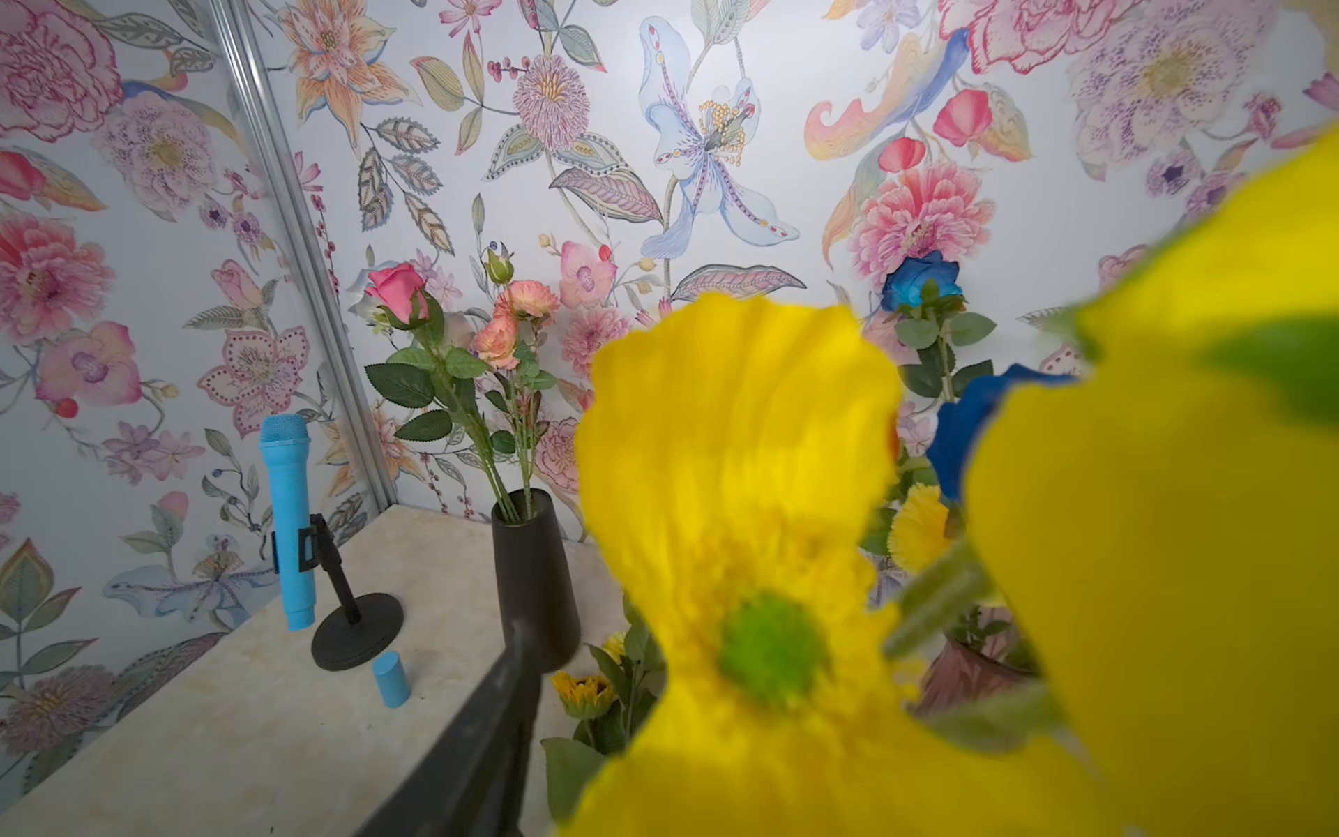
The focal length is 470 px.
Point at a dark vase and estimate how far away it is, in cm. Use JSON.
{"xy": [537, 600], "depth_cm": 55.3}
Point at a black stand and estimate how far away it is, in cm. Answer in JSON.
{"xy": [360, 629], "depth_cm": 65.3}
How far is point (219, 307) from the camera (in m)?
0.676
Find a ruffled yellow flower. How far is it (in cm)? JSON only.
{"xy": [588, 695], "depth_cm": 50.8}
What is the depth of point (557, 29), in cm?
53.7
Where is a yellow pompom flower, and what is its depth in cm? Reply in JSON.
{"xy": [923, 513], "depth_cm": 30.2}
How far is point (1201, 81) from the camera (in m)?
0.392
